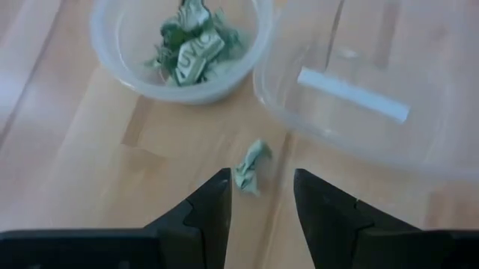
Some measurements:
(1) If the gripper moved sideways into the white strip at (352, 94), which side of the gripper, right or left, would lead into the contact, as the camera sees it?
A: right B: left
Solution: A
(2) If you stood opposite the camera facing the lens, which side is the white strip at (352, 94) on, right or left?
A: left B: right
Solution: A
